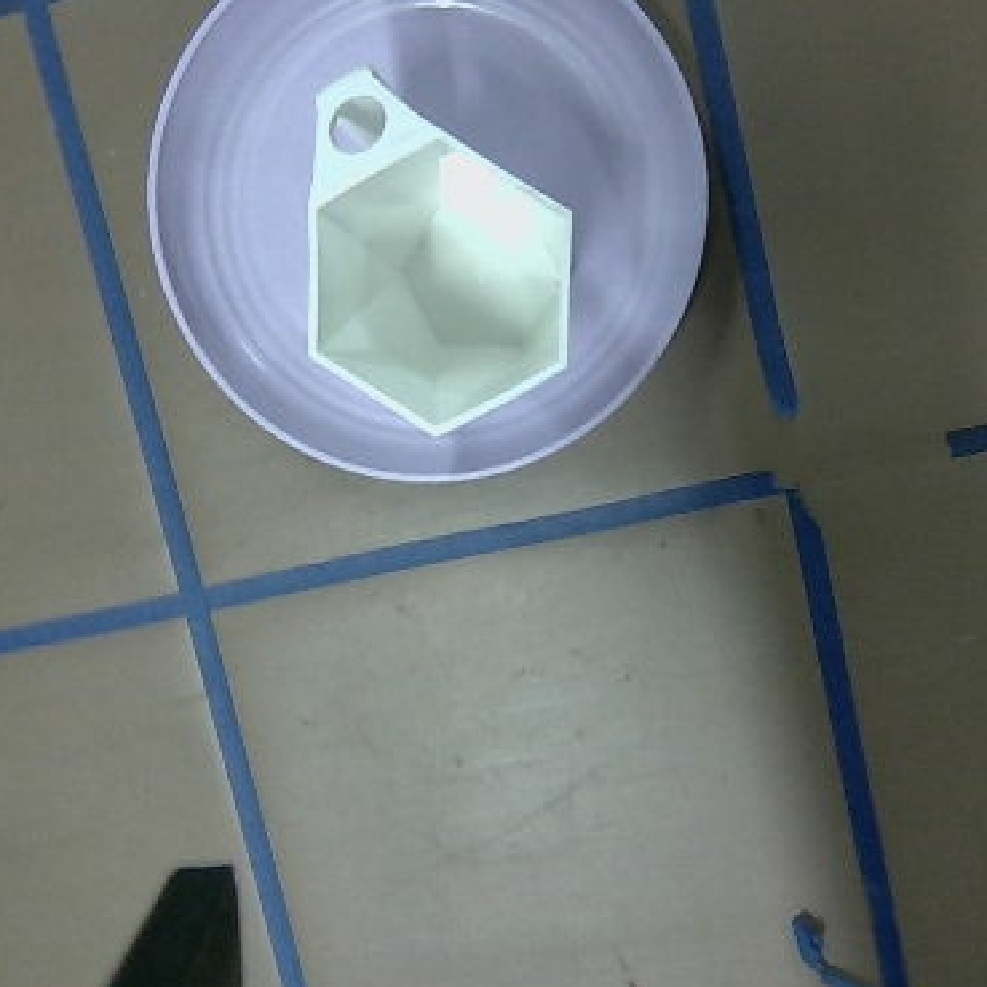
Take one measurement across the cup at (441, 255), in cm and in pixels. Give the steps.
Actual span ≈ 10.3 cm
Edges: (441, 132), (441, 431)
Span in the image = 431 - 132 = 299 px
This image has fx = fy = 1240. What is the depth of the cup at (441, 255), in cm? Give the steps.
Depth = focal length · actual span / span in the image = 1240 · 10.3 / 299 = 42.7 cm
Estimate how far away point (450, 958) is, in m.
0.504
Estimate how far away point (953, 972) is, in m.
0.487
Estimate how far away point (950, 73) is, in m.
0.438
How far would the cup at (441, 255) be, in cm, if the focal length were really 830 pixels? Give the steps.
Depth = focal length · actual span / span in the image = 830 · 10.3 / 299 = 28.6 cm
